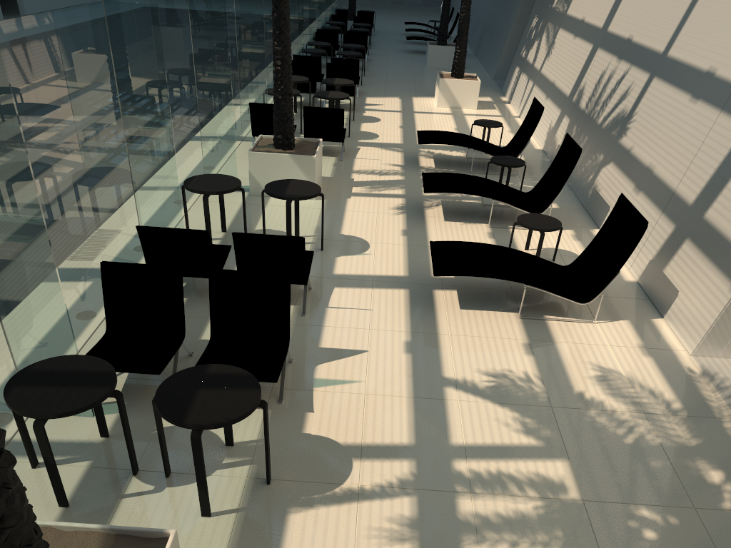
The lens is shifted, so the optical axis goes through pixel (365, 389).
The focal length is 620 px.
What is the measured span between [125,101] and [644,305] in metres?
6.04

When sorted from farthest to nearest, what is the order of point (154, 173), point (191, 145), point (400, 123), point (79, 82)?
1. point (400, 123)
2. point (191, 145)
3. point (154, 173)
4. point (79, 82)

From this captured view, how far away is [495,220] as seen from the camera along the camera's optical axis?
30.0ft

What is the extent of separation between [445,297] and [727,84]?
3.86 m

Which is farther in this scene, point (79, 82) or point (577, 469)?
point (79, 82)

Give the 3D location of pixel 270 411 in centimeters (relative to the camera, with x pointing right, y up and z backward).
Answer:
(-79, -18, -520)

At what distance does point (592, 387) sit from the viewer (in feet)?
18.9

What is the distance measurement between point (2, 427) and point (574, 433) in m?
4.47

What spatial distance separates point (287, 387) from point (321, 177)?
581cm

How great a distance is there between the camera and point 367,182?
33.7 feet

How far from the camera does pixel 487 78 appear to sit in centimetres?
1928

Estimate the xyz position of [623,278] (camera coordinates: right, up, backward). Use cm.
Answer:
(322, 139, -775)

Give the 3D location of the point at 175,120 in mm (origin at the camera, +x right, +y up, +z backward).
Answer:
(-2444, 3468, -8026)

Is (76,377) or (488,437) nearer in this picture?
(76,377)

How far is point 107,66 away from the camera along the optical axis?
5.95 meters

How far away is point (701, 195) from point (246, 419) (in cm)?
550

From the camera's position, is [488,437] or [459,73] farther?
[459,73]

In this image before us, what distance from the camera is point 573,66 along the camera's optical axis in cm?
1205

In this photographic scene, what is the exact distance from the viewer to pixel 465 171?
11088 millimetres

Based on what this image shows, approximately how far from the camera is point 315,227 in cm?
854

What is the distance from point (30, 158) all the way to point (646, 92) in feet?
26.2

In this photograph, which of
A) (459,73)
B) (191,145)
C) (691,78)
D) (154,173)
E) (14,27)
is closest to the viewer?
(14,27)

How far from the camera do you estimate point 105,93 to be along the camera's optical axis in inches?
234
